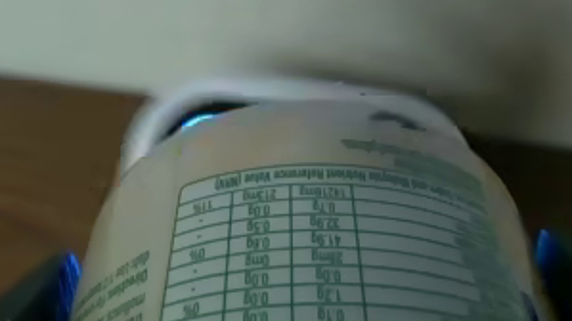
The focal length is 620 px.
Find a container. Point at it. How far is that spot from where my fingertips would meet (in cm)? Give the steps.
Where the fingertips would meet: at (297, 297), depth ≈ 9.5 cm
Container: at (314, 283), depth ≈ 6.6 cm
Ahead = object depth − fingertip depth = 6.6 − 9.5 = -2.9 cm
Right of the fingertips ≈ 0.2 cm
Down from the fingertips ≈ -1.2 cm
Straight-line distance = √(ahead² + right² + down²) = √((-2.9)² + 0.2² + (-1.2)²) = 3.1 cm
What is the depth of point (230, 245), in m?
0.07
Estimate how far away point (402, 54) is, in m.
0.19
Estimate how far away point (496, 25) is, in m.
0.17
